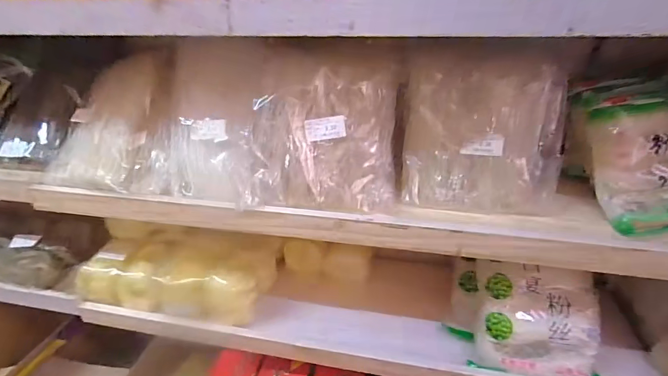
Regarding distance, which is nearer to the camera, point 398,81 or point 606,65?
point 398,81

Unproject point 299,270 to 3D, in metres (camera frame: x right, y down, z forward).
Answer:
(-0.077, 0.183, 0.835)

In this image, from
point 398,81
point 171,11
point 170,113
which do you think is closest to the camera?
point 171,11

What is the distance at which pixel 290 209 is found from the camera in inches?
21.95

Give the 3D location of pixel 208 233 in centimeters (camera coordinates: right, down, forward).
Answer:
(-27.9, 10.0, 83.3)

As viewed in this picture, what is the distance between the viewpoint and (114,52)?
0.692 meters

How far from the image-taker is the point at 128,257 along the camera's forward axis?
2.517 feet

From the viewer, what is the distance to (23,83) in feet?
2.444

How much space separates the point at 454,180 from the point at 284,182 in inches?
9.95

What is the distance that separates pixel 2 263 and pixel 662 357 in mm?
1238

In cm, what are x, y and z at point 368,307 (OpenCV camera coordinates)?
(7.3, 25.4, 80.0)

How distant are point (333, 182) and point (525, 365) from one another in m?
0.435

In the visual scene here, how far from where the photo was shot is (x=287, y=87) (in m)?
0.533

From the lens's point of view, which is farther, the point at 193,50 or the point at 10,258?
the point at 10,258

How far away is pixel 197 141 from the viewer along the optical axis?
59.0 cm

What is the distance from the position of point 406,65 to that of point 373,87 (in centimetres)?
7.6

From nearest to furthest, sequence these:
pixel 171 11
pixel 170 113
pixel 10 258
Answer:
pixel 171 11 < pixel 170 113 < pixel 10 258

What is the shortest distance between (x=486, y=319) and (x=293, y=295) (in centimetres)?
39.3

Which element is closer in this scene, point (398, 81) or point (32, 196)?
point (398, 81)

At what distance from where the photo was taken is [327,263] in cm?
83.0

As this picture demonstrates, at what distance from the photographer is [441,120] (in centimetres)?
55.1

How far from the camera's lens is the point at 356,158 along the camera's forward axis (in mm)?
549

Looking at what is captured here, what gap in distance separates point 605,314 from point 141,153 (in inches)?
39.29
